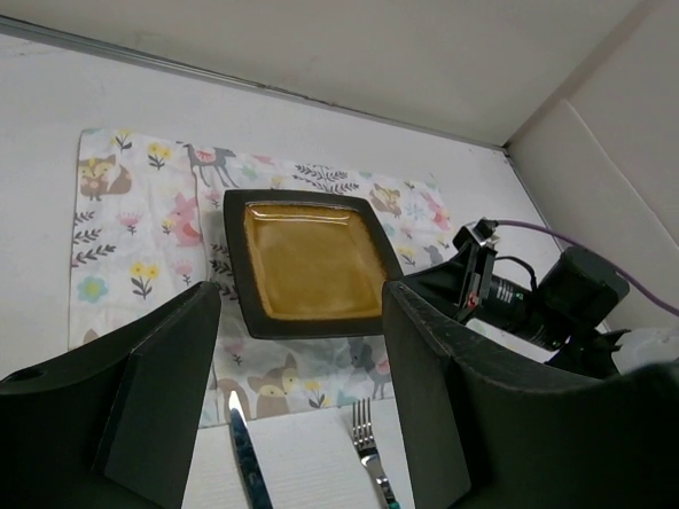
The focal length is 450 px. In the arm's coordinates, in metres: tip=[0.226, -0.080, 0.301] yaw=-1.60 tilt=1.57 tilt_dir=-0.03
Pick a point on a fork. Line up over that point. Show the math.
Fork: at (364, 440)
Spot straight below the gripper: (154, 468)
Gap right in the picture: about 0.199 m
Gap up in the picture: about 0.044 m
Picture right, in the arm's axes = (cos(yaw), sin(yaw)) = (cos(-1.60), sin(-1.60)) = (-0.029, -1.000)
Picture up, in the arm's axes = (-sin(yaw), cos(yaw)) = (1.000, -0.029)
Move = gap right * picture right + gap up * picture up = 0.199 * (-0.029, -1.000) + 0.044 * (1.000, -0.029) = (0.038, -0.200) m
Goal = tip + move = (0.226, -0.080) + (0.038, -0.200) = (0.264, -0.280) m
Length of the move = sqrt(0.038^2 + (-0.200)^2) = 0.204 m
Lined up before moving (within 0.02 m)? 0.204 >= 0.02, so no
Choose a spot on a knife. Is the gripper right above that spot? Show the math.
Knife: at (257, 492)
Spot straight below the gripper: (154, 468)
Gap right in the picture: about 0.088 m
Gap up in the picture: about -0.011 m
Picture right, in the arm's axes = (cos(yaw), sin(yaw)) = (cos(-1.60), sin(-1.60)) = (-0.029, -1.000)
Picture up, in the arm's axes = (-sin(yaw), cos(yaw)) = (1.000, -0.029)
Move = gap right * picture right + gap up * picture up = 0.088 * (-0.029, -1.000) + (-0.011) * (1.000, -0.029) = (-0.014, -0.088) m
Goal = tip + move = (0.226, -0.080) + (-0.014, -0.088) = (0.212, -0.168) m
Length of the move = sqrt((-0.014)^2 + (-0.088)^2) = 0.089 m
Lined up (within 0.02 m)? 0.089 >= 0.02, so no
